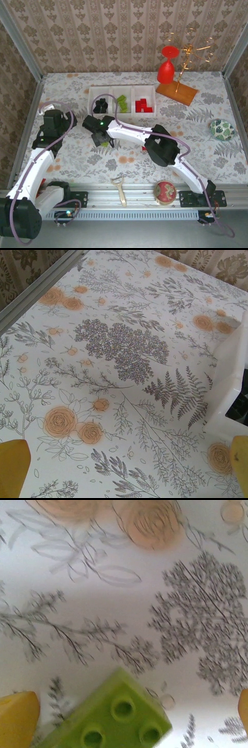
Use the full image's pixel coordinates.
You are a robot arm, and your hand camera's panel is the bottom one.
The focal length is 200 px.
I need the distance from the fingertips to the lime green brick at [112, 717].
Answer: 17 millimetres
